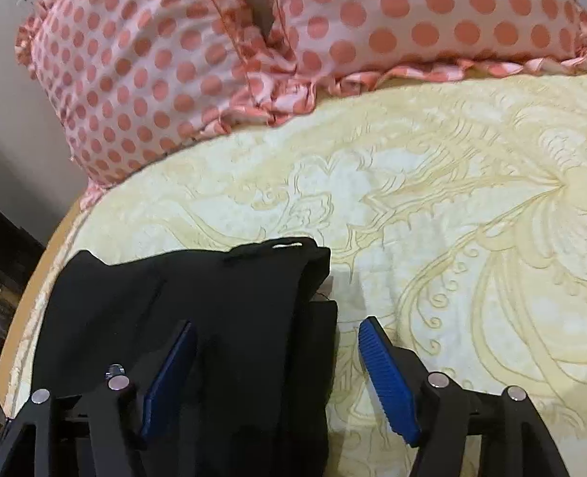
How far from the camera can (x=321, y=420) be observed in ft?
0.34

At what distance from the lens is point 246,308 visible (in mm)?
134

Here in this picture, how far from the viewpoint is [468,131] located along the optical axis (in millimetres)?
181

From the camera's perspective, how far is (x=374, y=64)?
0.26 m

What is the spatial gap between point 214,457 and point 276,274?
0.294 feet

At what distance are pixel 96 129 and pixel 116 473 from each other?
51.6 centimetres

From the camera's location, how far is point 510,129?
0.16 meters

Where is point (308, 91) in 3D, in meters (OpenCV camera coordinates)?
(0.018, -0.165, 0.297)

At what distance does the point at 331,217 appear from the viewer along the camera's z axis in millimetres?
188

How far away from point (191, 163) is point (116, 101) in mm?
181

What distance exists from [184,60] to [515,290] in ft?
1.34

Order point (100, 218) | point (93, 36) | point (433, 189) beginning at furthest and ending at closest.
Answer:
point (100, 218)
point (93, 36)
point (433, 189)

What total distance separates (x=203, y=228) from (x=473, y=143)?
8.98 inches

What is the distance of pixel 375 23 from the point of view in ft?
0.74

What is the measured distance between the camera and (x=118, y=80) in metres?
0.33

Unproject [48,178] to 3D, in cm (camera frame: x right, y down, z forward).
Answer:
(-79.2, -20.7, 68.5)

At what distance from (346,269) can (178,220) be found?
0.615 ft

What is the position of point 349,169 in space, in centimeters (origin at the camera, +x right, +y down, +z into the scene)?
(4.1, -5.1, 20.9)

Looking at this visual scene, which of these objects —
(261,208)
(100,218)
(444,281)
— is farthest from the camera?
(100,218)

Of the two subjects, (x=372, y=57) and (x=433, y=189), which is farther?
(x=372, y=57)

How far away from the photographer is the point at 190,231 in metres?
0.25

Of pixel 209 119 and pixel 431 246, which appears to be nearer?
pixel 431 246

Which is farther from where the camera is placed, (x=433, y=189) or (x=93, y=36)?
(x=93, y=36)
